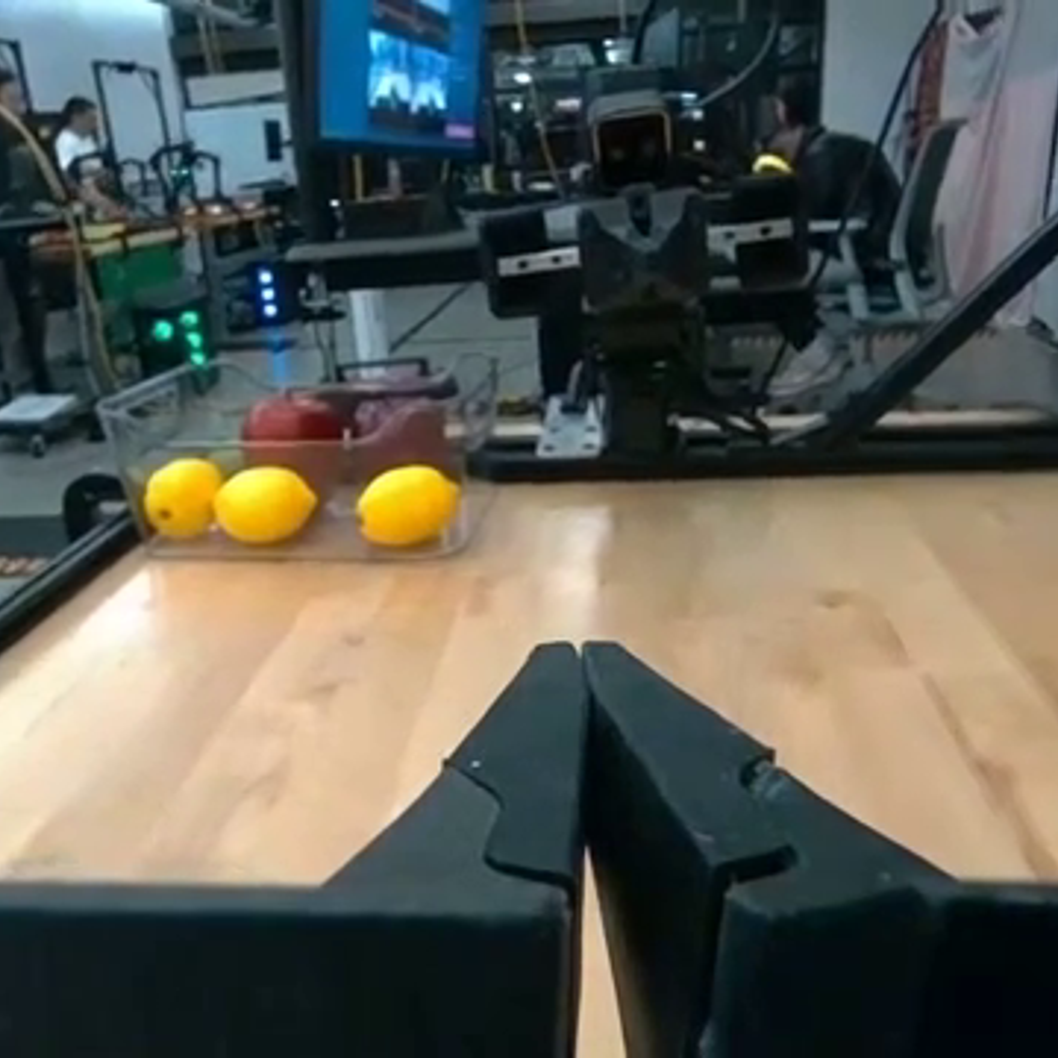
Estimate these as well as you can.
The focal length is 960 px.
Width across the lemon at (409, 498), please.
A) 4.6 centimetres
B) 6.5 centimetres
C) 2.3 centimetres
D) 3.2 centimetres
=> B
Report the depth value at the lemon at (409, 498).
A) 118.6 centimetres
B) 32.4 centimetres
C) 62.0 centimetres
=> C
